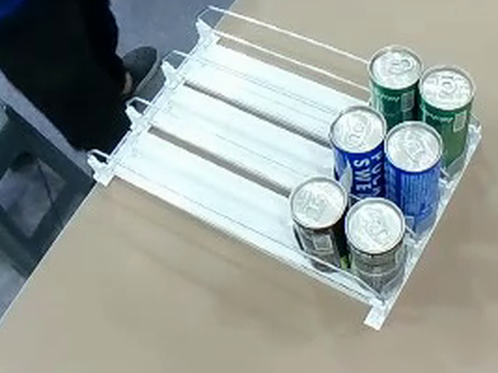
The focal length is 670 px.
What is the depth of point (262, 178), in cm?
74.7
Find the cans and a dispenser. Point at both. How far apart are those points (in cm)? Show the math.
Cans: at (413, 168), depth ≈ 56.9 cm
Dispenser: at (237, 109), depth ≈ 79.6 cm
Offset in the image plane ≈ 18.1 cm
Depth offset = 79.6 - 56.9 = 22.7 cm
Total distance = sqrt(offset in the image plane^2 + depth offset^2) = sqrt(18.1^2 + 22.7^2) = 29.0 cm
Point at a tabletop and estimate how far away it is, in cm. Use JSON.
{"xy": [295, 370], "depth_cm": 64.4}
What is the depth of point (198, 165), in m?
0.766
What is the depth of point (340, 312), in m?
0.665
